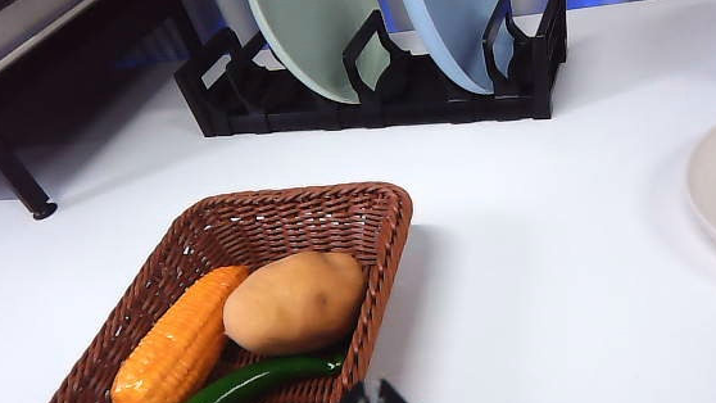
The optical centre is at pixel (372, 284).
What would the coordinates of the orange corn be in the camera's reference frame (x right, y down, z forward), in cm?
(-12.3, 4.5, 36.1)

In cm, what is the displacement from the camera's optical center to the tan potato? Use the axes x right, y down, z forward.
(-4.4, 1.2, 34.5)

